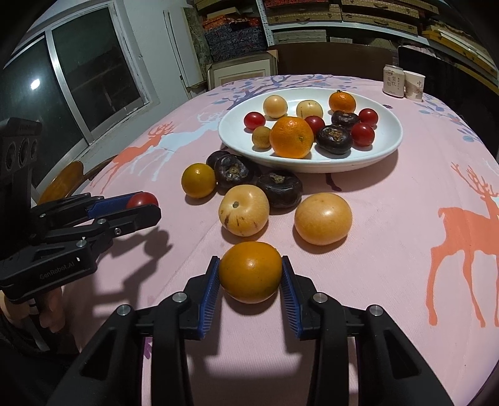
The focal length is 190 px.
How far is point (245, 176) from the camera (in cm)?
19.1
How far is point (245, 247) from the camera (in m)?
0.109
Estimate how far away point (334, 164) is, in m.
0.148
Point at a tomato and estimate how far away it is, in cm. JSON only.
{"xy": [142, 199], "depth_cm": 13.8}
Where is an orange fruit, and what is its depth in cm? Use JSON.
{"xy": [250, 272], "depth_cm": 9.8}
